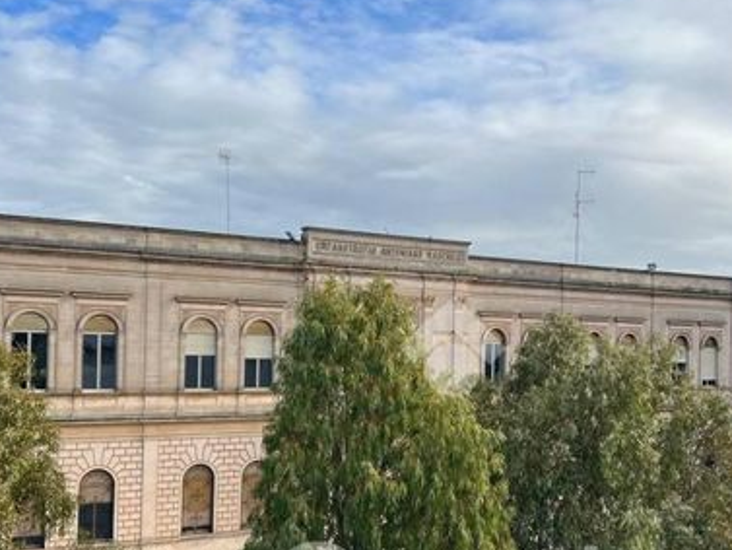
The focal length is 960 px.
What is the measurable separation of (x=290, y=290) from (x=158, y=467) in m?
6.71

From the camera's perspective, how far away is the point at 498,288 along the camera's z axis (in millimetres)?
34396

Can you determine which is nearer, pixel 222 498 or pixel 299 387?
pixel 299 387

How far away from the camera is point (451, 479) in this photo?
10374mm

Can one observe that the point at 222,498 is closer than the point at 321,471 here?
No

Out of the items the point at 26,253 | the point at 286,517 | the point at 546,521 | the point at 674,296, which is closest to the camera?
the point at 286,517

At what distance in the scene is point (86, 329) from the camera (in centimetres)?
2765

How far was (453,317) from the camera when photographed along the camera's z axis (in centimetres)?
3312

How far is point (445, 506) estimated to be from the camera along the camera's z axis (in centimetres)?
1023

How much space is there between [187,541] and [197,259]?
8.40 meters

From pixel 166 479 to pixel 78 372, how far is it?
13.2 feet

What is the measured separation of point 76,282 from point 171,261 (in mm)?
2735

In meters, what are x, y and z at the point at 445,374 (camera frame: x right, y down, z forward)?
(0.96, 1.20, 11.50)

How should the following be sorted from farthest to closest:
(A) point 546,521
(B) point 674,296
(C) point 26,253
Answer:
1. (B) point 674,296
2. (C) point 26,253
3. (A) point 546,521

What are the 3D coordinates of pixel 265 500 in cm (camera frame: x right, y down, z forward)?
(-110, 246, 1045)

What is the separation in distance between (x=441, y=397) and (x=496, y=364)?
78.9 ft

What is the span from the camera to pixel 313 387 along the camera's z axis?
10.4 metres

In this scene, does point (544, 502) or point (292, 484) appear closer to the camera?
point (292, 484)

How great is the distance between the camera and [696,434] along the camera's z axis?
1280 cm

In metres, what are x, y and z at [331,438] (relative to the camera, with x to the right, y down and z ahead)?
(-0.37, 1.75, 10.25)

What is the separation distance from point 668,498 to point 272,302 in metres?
19.5

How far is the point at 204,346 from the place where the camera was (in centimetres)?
2949

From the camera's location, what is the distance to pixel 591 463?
12.0 meters
